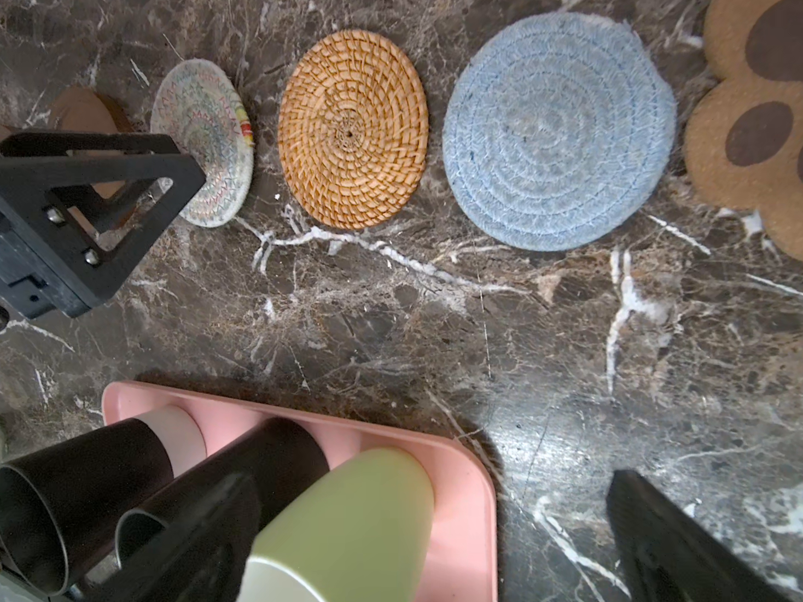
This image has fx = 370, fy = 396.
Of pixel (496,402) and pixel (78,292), pixel (496,402) is lower.
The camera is 203 millimetres above the counter.
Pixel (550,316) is 0 millimetres above the counter.
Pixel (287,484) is 38 millimetres above the counter.
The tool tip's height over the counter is 125 millimetres.
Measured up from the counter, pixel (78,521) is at 94 millimetres.
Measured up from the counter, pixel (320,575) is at 101 millimetres.
